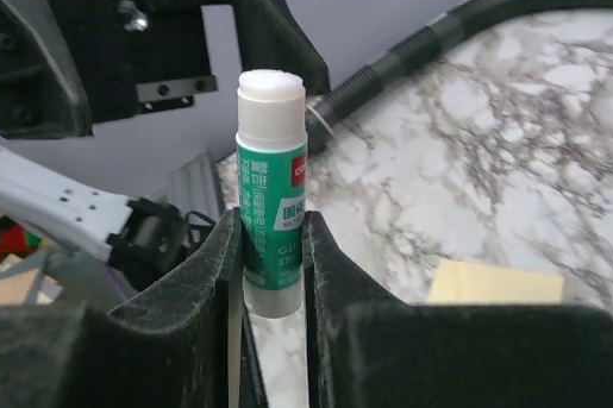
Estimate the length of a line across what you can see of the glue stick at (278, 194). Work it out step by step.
Physical size ≈ 1.7 cm
Edges: (239, 194), (304, 194)
Apparent size = 304 − 239 = 65 px
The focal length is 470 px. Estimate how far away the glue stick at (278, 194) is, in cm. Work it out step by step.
Distance from the camera = focal length × physical size / apparent size = 470 × 1.7 / 65 = 12.3 cm
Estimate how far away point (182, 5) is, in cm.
23.5
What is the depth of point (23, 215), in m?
0.484
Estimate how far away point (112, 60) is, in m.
0.220
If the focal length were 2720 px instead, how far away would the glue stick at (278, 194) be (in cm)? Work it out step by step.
Distance from the camera = focal length × physical size / apparent size = 2720 × 1.7 / 65 = 71.1 cm
